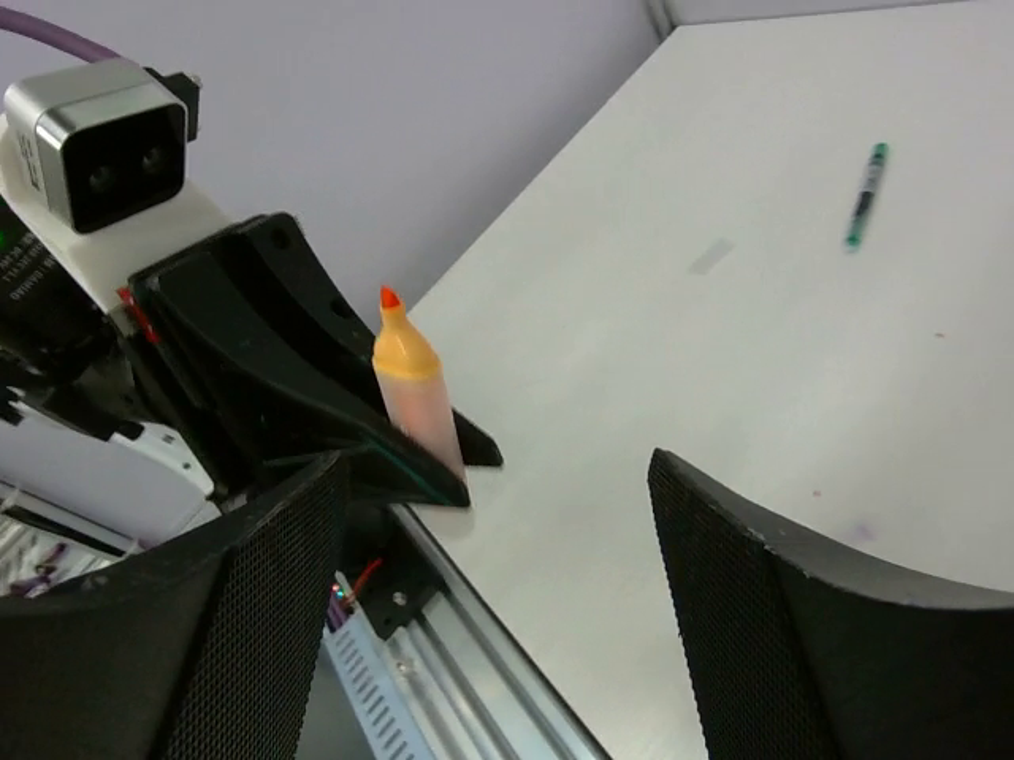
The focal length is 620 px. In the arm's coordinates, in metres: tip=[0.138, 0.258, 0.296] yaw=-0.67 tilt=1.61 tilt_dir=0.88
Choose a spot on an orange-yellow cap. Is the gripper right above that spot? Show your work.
Orange-yellow cap: at (403, 355)
Spot straight below the gripper: (778, 728)
Gap right in the picture ≈ -0.025 m
Gap up in the picture ≈ 0.043 m
Picture right, in the arm's axes = (cos(yaw), sin(yaw)) = (cos(-0.67), sin(-0.67)) = (0.784, -0.621)
Picture up, in the arm's axes = (-sin(yaw), cos(yaw)) = (0.621, 0.784)
Move = gap right × picture right + gap up × picture up = -0.025 × (0.784, -0.621) + 0.043 × (0.621, 0.784) = (0.007, 0.049) m
Goal = tip + move = (0.138, 0.258) + (0.007, 0.049) = (0.145, 0.307) m
Distance to move = √(0.007² + 0.049²) = 0.049 m
Lined up (within 0.02 m)? 0.049 ≥ 0.02, so no
